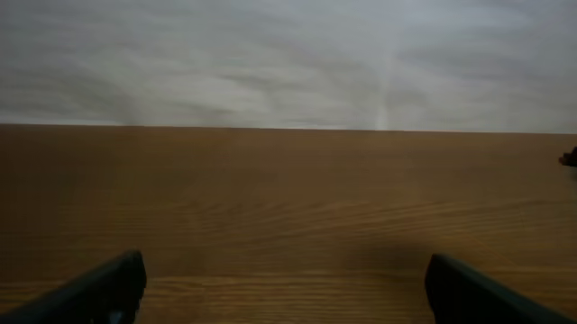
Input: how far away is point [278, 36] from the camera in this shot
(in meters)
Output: 0.556
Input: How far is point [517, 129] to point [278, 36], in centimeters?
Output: 60.1
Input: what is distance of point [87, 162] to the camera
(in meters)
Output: 0.483
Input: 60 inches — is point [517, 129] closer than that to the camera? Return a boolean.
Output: True
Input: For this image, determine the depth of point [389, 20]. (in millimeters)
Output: 552
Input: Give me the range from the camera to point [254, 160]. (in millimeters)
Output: 516
